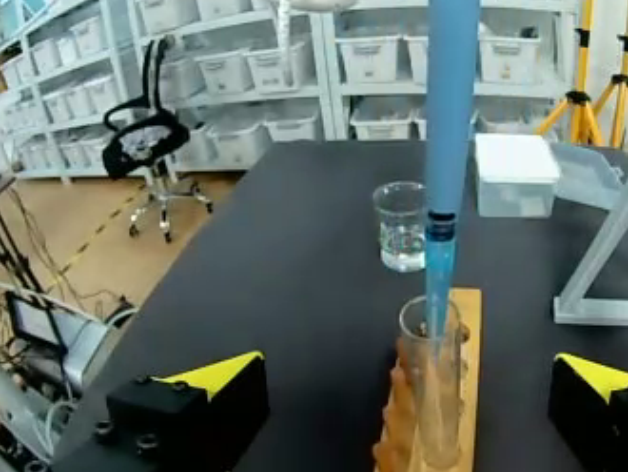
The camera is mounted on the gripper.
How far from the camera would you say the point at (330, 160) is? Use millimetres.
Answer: 702 mm
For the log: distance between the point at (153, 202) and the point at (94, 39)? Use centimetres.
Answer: 117.5 cm
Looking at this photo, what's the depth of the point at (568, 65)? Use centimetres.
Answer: 163.2 cm
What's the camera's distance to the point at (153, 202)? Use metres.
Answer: 2.328 m
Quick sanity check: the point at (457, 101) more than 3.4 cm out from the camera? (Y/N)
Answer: Y
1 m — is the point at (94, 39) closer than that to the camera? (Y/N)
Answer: N
